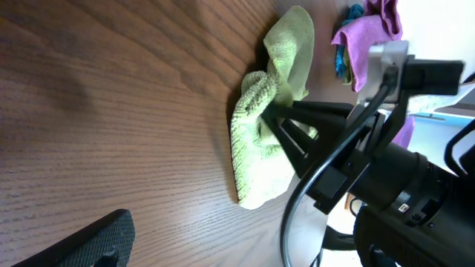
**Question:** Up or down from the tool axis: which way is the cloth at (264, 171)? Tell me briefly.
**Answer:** The gripper should go down.

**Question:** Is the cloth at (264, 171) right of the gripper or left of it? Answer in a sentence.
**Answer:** From the hand's current position, the cloth at (264, 171) is to the right.

